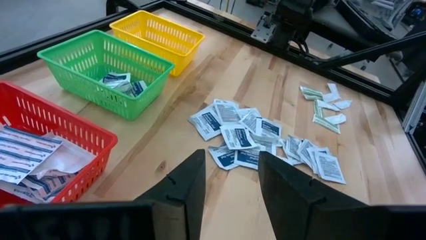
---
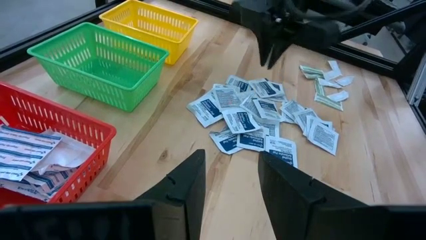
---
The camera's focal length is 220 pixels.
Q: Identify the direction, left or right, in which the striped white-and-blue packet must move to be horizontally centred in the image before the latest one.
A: Right.
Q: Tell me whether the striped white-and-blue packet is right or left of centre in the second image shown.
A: Left.
